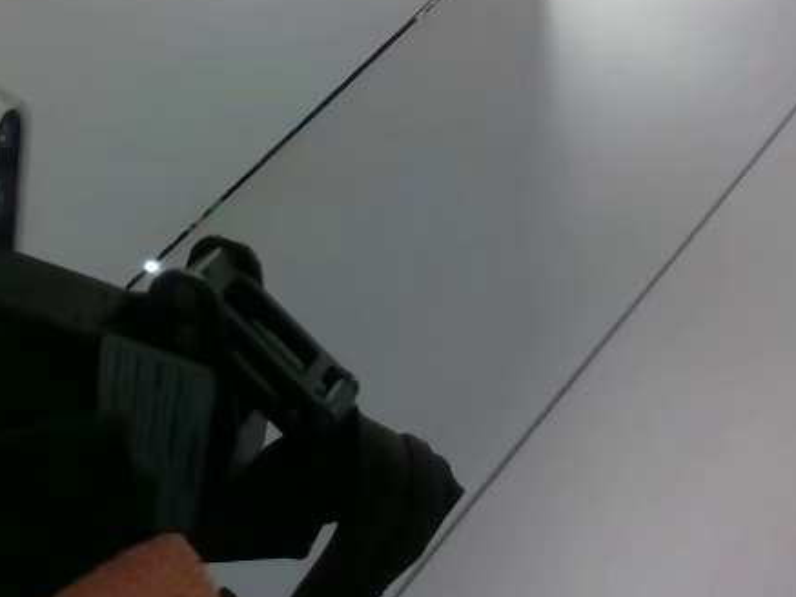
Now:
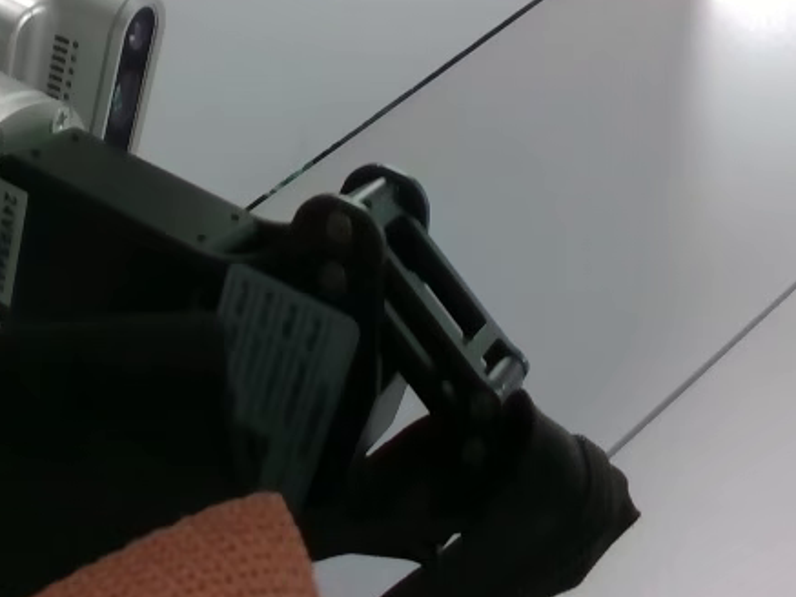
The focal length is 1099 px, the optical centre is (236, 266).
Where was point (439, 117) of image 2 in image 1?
[324, 152]
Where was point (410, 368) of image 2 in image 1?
[261, 401]
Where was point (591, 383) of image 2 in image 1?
[488, 383]
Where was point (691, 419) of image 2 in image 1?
[580, 404]
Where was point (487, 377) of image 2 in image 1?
[323, 400]
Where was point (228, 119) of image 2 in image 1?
[125, 179]
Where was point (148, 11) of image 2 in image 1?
[13, 113]
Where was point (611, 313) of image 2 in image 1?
[499, 316]
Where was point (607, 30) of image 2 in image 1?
[467, 52]
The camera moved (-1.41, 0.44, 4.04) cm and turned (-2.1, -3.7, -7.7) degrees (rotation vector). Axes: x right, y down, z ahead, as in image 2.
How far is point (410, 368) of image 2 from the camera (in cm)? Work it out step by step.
Same point in image 1: (261, 401)
Lens distortion: small
Without the rotation = (261, 401) rotated by (2.1, 3.7, 7.7) degrees = (316, 368)
Disparity in x = 316 - 410 = -94 px
Pixels from centre = 316 - 236 = 80 px
Depth = (focal length × move right - pixels from centre × move ahead) / disparity = (1099 × (-1.41) - 80 × 4.04) / (-94) = (-1549.59 - 323.2) / (-94) = -1872.79 / (-94) = 19.9 cm
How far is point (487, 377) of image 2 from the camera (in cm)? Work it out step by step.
Same point in image 1: (323, 400)
Lens distortion: small
Without the rotation = (323, 400) rotated by (2.1, 3.7, 7.7) degrees = (378, 375)
Disparity in x = 378 - 487 = -109 px
Pixels from centre = 378 - 236 = 142 px
Depth = (focal length × move right - pixels from centre × move ahead) / disparity = (1099 × (-1.41) - 142 × 4.04) / (-109) = (-1549.59 - 573.68) / (-109) = -2123.27 / (-109) = 19.5 cm
